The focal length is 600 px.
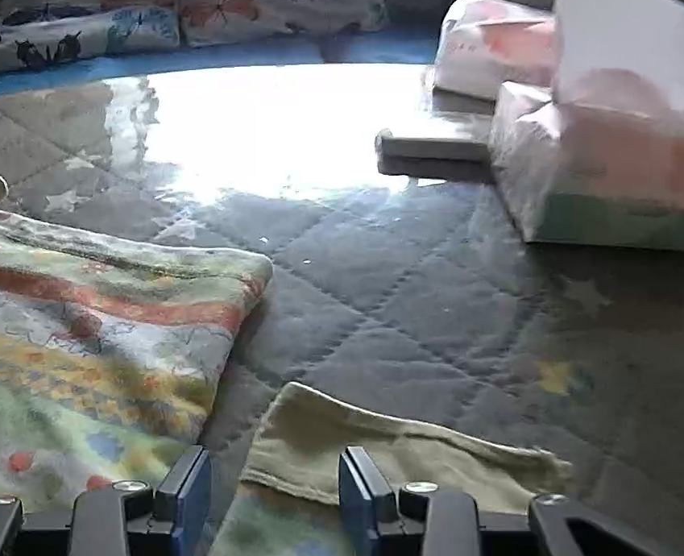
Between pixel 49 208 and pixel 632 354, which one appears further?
pixel 49 208

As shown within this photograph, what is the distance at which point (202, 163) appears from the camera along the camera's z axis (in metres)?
0.33

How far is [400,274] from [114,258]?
0.13m

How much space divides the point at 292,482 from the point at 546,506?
10.7 centimetres

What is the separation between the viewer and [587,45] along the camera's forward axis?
273mm

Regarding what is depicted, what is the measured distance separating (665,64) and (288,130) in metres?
0.23

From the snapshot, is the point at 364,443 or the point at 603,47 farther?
the point at 603,47

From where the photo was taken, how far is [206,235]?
0.899 feet

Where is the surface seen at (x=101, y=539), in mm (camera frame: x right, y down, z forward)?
(-32, 35, 70)

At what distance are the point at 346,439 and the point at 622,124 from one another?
19.8cm

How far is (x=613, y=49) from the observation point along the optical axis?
277 mm

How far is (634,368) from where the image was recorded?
223mm

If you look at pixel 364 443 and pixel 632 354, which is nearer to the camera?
pixel 364 443

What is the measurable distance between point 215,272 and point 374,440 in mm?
100

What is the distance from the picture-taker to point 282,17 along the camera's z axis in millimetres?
1563

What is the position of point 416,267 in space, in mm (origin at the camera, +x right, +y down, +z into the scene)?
(33, -5, 263)

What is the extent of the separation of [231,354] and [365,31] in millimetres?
1613

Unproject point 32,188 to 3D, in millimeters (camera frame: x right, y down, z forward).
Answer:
(-173, -53, 304)

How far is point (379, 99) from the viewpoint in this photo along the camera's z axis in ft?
1.35

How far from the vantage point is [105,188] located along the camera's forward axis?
0.31 meters

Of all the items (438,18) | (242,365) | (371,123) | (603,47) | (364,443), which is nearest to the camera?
(364,443)

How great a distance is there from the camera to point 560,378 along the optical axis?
0.22m

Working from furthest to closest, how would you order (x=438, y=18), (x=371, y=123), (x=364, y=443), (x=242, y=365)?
(x=438, y=18)
(x=371, y=123)
(x=242, y=365)
(x=364, y=443)
